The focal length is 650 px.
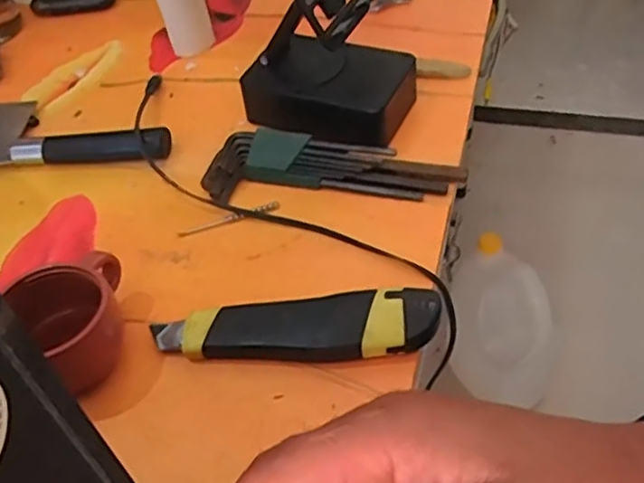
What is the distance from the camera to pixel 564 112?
51.31 inches

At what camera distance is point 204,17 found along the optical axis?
585 mm

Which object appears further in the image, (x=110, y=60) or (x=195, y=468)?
(x=110, y=60)

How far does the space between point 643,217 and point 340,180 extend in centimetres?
85.8

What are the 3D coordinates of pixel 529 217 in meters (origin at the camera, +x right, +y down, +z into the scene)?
(0.361, -0.042, 1.122)

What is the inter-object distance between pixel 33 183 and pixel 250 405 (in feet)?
0.846

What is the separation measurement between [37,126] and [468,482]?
0.480 m

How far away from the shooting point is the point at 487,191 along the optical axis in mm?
1153

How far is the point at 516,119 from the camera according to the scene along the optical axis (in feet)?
4.382

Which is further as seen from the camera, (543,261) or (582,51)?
(582,51)

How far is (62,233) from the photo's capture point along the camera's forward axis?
17.50 inches

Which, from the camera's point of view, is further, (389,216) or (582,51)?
(582,51)

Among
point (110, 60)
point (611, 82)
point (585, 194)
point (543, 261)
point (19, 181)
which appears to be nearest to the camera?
point (19, 181)

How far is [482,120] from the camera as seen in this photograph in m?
1.308

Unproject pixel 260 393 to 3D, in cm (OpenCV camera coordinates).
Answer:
(-3.3, 8.2, 34.8)

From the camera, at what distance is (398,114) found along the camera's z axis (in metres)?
0.497

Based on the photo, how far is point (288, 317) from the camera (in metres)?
0.361

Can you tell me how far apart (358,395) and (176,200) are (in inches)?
7.89

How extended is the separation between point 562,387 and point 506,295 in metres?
0.292

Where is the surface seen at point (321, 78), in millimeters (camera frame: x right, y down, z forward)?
(0, -123, 486)

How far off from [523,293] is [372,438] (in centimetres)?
60.0

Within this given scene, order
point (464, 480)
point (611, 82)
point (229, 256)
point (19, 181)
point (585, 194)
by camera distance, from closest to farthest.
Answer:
point (464, 480), point (229, 256), point (19, 181), point (585, 194), point (611, 82)

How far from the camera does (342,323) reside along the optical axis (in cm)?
35.4
